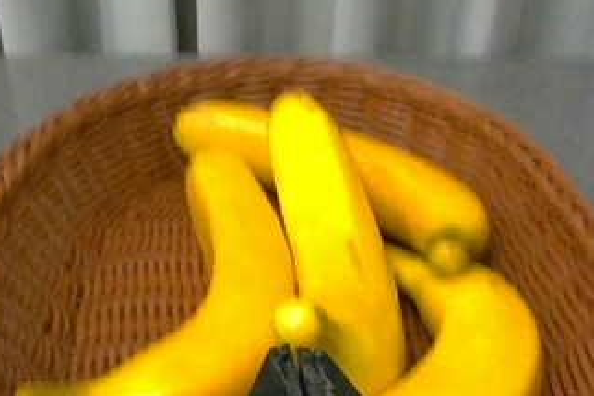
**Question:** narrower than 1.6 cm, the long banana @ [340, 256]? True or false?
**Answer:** False

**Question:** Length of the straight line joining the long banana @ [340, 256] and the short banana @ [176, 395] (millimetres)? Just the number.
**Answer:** 87

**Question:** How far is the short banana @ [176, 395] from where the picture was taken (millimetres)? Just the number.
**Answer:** 252

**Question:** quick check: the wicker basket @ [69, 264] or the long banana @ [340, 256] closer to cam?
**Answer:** long banana

